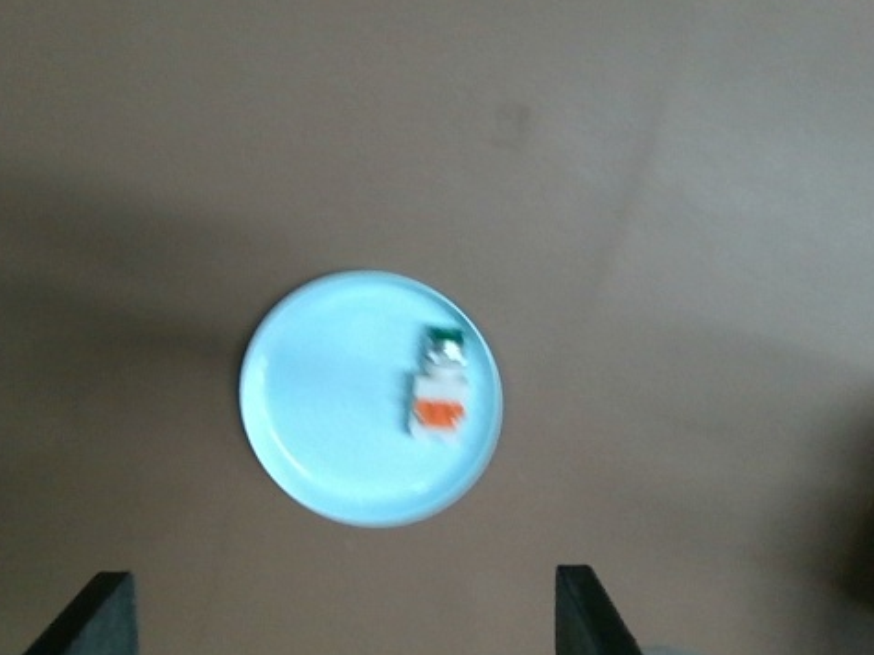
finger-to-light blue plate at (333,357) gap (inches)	13.8
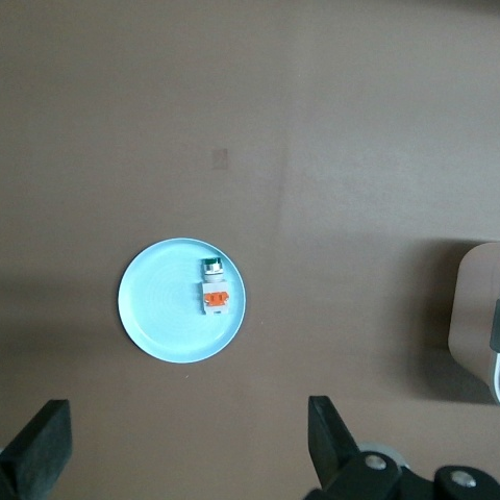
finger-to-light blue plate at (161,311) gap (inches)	17.3
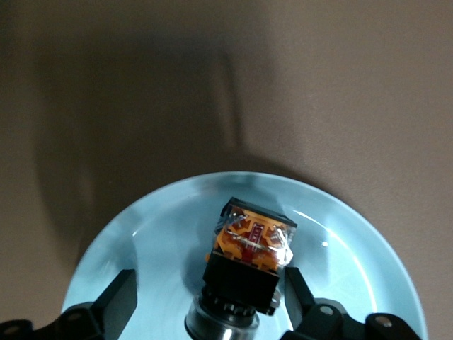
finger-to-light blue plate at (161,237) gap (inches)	1.7
